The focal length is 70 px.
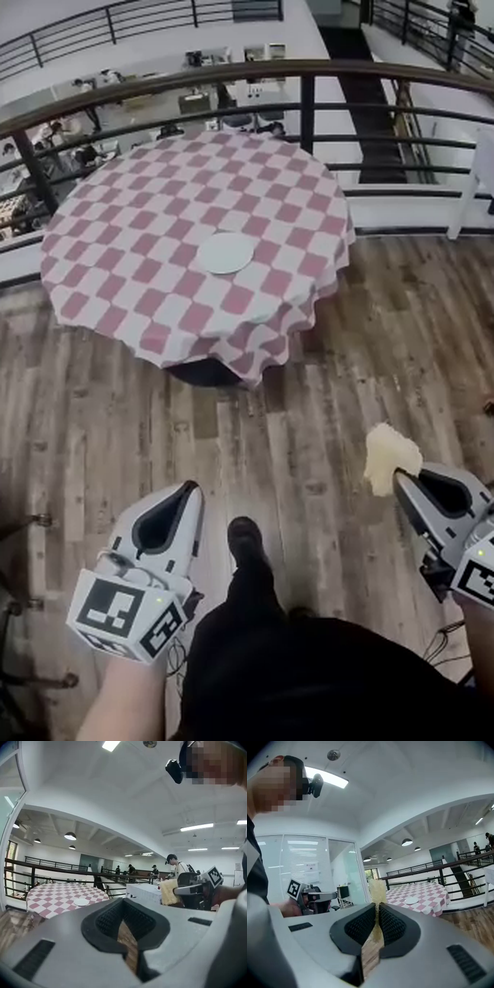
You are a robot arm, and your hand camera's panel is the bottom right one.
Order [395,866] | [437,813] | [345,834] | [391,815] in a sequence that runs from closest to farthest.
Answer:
[391,815] < [345,834] < [437,813] < [395,866]

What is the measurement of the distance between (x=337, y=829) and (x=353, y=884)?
182.4 cm

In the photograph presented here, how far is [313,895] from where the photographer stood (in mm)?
207

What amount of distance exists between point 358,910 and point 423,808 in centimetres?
190.1

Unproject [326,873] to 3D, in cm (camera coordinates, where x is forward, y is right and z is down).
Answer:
(151.6, -98.0, 19.6)

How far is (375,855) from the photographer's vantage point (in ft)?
17.72

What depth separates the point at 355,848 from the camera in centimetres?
229.7

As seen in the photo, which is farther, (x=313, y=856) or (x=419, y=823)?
(x=419, y=823)

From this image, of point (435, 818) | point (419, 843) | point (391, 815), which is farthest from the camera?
point (419, 843)

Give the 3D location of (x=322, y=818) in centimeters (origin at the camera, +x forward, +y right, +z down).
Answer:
(166.7, -136.7, -125.7)

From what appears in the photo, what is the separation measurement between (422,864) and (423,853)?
0.97 m

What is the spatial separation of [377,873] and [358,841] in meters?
4.33

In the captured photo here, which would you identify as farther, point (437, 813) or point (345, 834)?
point (437, 813)

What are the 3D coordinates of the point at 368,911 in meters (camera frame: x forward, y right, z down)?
(0.083, -0.004, 0.060)

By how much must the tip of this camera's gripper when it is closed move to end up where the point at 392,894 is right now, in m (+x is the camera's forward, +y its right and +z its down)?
(0.923, 0.325, 0.412)

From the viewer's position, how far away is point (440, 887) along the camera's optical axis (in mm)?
640

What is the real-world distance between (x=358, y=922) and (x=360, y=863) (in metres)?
2.21

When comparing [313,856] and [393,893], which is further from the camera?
[313,856]

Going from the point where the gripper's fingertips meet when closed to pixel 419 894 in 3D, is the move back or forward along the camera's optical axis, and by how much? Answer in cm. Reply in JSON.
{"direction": "forward", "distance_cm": 60.6}

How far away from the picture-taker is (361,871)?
2.21 metres

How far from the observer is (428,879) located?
1.19 m

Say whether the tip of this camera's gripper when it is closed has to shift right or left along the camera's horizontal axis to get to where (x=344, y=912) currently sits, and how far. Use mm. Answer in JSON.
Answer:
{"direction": "left", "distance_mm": 35}

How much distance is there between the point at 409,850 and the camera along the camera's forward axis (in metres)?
5.55

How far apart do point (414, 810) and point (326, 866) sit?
7.555 ft

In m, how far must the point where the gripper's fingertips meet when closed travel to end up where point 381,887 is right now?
0.02

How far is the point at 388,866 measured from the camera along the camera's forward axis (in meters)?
6.78

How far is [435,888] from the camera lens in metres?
0.68
